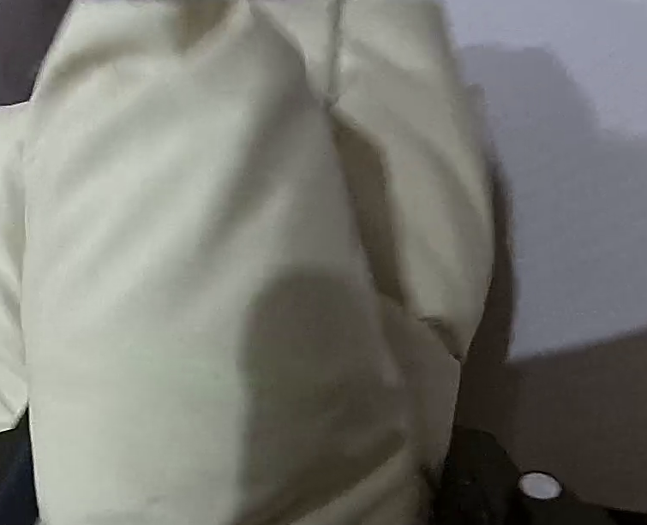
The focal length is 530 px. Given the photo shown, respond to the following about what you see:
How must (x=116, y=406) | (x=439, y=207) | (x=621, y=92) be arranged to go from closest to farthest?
(x=116, y=406)
(x=439, y=207)
(x=621, y=92)

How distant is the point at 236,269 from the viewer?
0.230 feet

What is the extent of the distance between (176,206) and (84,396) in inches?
1.22

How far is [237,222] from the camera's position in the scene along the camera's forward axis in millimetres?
71

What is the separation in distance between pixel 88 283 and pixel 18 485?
37 mm

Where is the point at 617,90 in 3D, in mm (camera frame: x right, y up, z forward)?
(99, 54, 147)

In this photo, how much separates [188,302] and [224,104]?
0.029 metres

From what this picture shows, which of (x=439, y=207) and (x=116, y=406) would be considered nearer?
(x=116, y=406)

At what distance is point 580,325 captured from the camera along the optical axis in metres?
0.140

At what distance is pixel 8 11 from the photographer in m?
0.240

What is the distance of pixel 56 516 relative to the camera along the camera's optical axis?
68 millimetres

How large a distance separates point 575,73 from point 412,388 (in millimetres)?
129

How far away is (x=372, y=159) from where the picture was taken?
0.339 feet

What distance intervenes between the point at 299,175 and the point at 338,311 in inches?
0.82

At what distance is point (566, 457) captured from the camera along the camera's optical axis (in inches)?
5.15

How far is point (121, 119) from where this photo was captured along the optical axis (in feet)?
0.234

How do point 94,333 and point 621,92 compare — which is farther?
point 621,92

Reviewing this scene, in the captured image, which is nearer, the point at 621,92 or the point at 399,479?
the point at 399,479

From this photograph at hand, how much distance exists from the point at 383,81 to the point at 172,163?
0.056 metres

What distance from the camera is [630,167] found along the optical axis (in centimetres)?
14.2

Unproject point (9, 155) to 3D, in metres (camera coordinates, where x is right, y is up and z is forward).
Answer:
(-0.084, 0.029, 0.123)

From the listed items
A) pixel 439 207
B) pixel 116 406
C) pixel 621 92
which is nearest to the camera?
pixel 116 406

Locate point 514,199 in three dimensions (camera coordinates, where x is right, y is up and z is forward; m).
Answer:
(0.062, 0.019, 0.160)
